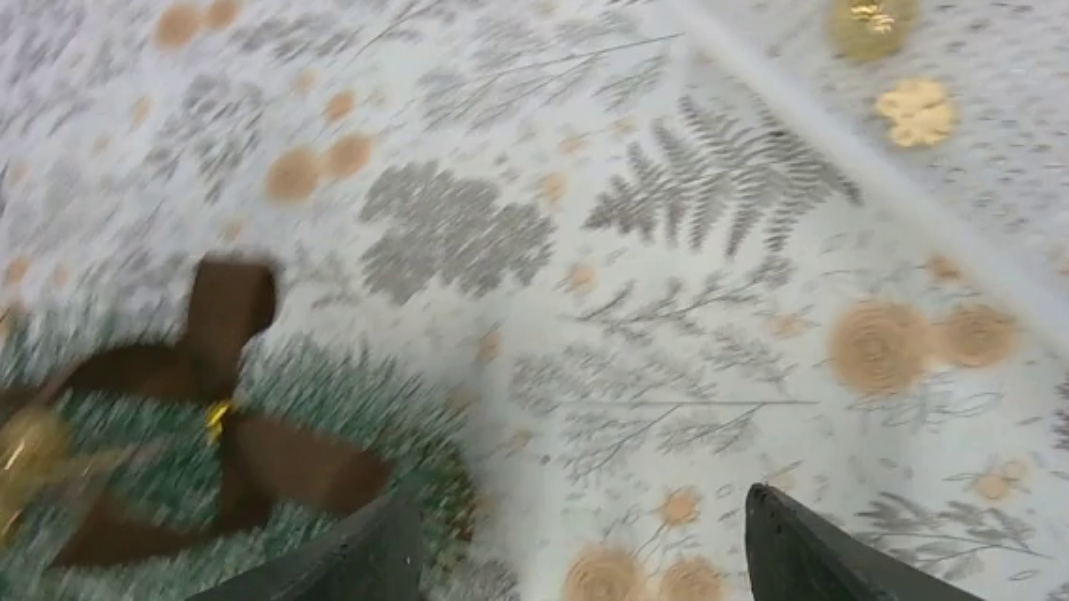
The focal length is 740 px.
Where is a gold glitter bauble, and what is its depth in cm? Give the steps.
Position in the image: (874, 2)
Opposite edges: (831, 14), (915, 14)
Size in the image = 915 - 831 = 84 px
Physical size ~ 3.9 cm
Depth = focal length * physical size / size in the image = 740 * 3.9 / 84 = 34.4 cm
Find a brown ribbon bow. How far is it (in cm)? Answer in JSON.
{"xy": [273, 461], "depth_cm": 19.9}
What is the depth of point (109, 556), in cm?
16.3
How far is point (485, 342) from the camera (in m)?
0.402
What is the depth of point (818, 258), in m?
0.360
